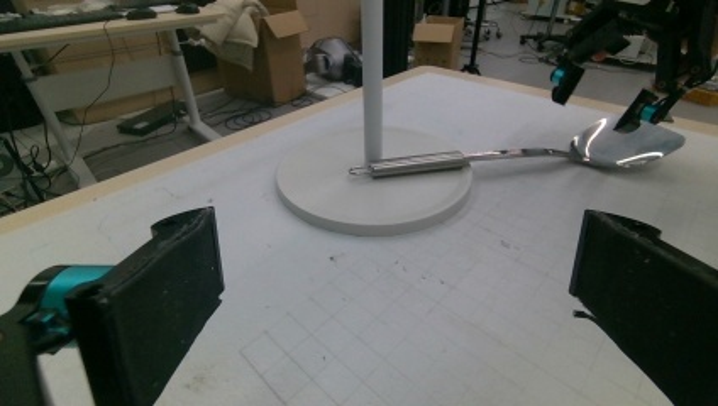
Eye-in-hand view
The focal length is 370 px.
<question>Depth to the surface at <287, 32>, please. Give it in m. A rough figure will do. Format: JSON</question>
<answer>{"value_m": 2.06}</answer>
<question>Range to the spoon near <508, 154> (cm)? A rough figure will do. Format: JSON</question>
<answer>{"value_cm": 40}</answer>
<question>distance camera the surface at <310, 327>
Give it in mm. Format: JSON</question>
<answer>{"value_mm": 249}</answer>
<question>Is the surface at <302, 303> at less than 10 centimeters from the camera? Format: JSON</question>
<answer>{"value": false}</answer>
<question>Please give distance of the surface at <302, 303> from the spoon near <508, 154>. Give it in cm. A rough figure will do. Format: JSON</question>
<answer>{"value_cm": 28}</answer>
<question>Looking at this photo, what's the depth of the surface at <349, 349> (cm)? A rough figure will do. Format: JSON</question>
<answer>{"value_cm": 24}</answer>
